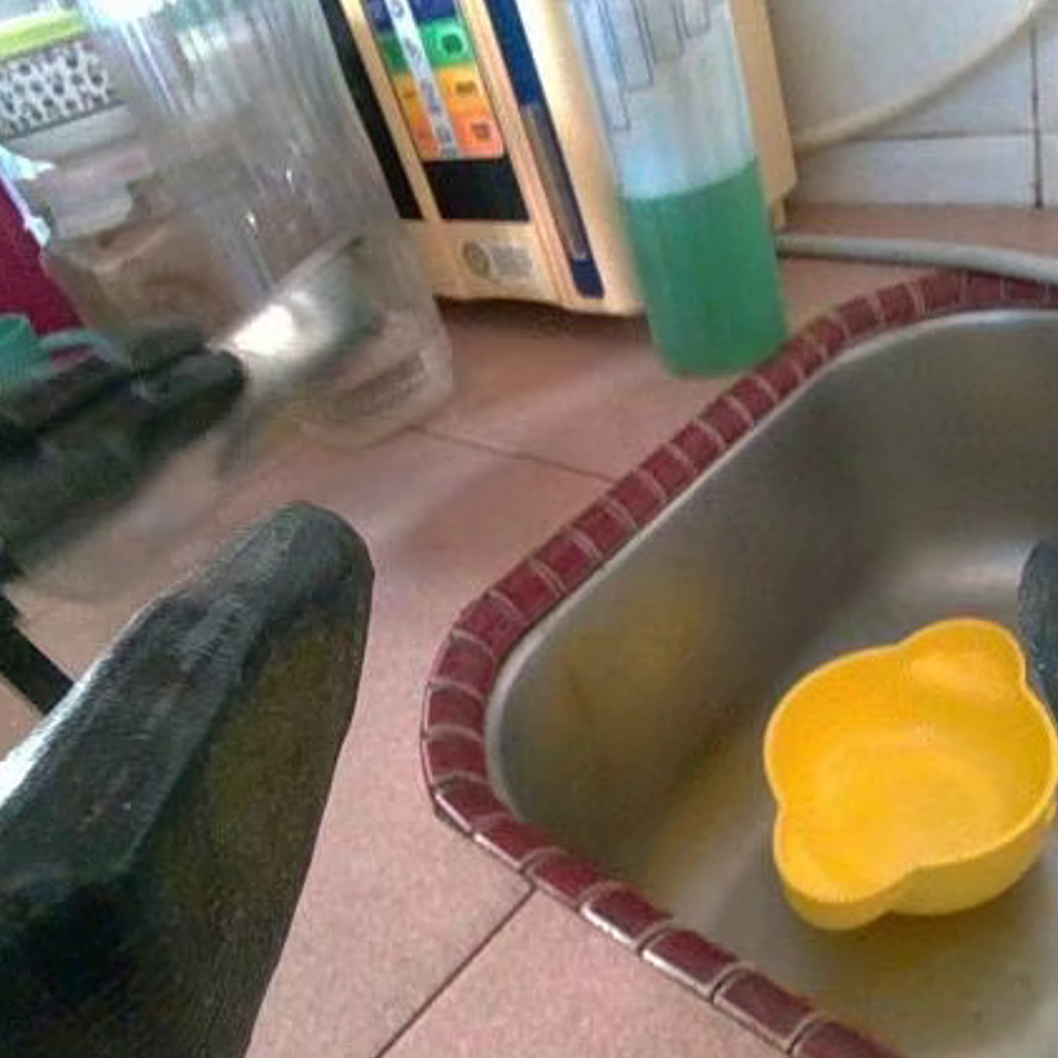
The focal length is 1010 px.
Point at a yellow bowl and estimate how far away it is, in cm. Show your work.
Position in the image: (913, 770)
Endpoints: (891, 645), (937, 915)
Size in pixels = √((937 - 891)² + (915 - 645)²) = 274 px
Real size ≈ 10.9 cm
Distance from the camera = focal length · real size / size in pixels = 1010 · 10.9 / 274 = 40.2 cm
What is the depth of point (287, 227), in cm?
42.7
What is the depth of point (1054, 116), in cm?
46.3
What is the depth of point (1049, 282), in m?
0.421
